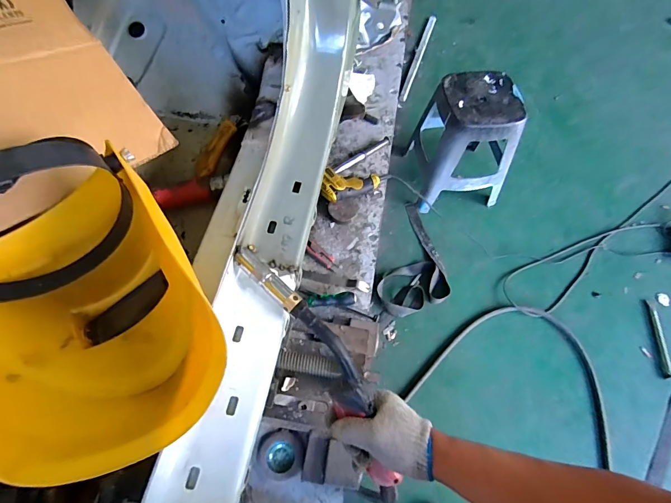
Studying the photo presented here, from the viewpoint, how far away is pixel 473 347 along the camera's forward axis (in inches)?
56.92

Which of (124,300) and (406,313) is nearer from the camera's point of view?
(124,300)

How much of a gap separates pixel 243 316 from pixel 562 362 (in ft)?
4.618

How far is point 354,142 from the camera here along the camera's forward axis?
47.43 inches

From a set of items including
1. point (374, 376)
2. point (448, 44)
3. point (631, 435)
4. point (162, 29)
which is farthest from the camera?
point (448, 44)

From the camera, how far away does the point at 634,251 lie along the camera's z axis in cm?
166.2

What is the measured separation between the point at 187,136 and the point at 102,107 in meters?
0.193

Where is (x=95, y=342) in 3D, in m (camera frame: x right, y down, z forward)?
(-0.281, 0.107, 0.453)

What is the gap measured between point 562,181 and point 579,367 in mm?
813

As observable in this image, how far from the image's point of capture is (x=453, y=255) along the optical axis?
1.656 meters

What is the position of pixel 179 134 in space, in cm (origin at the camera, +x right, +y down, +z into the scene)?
(-29.0, -21.7, 72.0)

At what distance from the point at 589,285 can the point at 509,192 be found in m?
0.501

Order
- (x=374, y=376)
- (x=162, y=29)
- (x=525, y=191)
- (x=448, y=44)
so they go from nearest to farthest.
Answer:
1. (x=374, y=376)
2. (x=162, y=29)
3. (x=525, y=191)
4. (x=448, y=44)

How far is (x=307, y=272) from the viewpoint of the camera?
100.3 centimetres

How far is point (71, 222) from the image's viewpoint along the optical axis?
500 mm

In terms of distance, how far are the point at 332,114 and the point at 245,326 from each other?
346mm

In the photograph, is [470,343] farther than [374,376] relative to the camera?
Yes

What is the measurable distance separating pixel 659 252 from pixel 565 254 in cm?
42.7

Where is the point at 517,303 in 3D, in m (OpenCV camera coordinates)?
(0.730, 0.207, 1.554)

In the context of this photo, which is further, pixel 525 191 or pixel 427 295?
pixel 525 191

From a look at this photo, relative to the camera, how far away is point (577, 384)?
1.421 m

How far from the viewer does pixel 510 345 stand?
1465 millimetres

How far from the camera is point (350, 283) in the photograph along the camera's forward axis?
98.3cm
